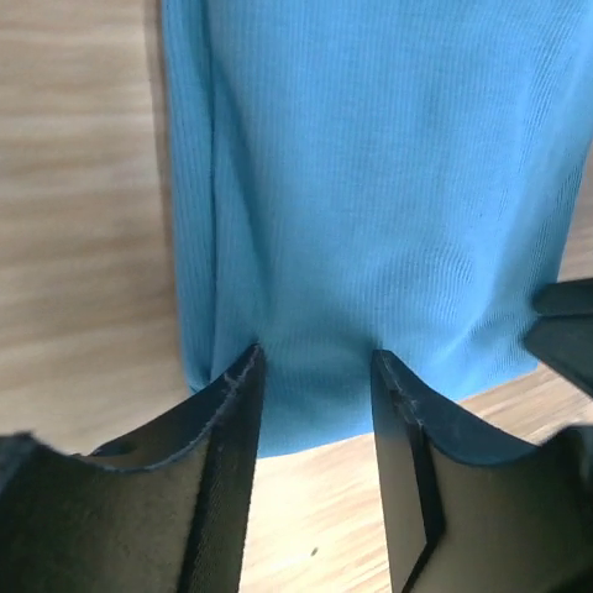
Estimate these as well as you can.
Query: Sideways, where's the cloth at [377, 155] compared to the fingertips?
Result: right 0.017 metres
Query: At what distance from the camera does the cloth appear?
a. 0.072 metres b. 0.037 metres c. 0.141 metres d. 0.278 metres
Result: c
